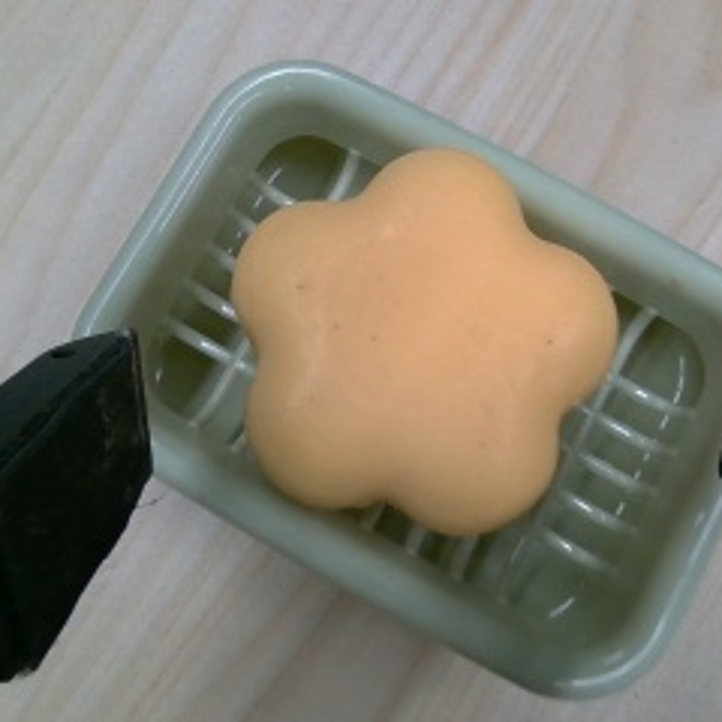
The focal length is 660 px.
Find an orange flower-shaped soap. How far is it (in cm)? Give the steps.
Position in the image: (428, 323)
Endpoints: (273, 214), (545, 486)
Size in the image = sqrt((545 - 273)**2 + (486 - 214)**2) = 385 px
Real size ~ 6.2 cm
Depth = focal length * real size / size in the image = 660 * 6.2 / 385 = 10.6 cm
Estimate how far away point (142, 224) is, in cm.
12.7
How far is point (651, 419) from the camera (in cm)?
13.9
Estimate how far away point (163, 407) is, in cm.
12.5
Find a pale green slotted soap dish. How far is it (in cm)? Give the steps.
Position in the image: (552, 597)
Endpoints: (147, 214), (717, 531)
Size in the image = sqrt((717 - 147)**2 + (531 - 214)**2) = 652 px
Real size ~ 12.2 cm
Depth = focal length * real size / size in the image = 660 * 12.2 / 652 = 12.3 cm
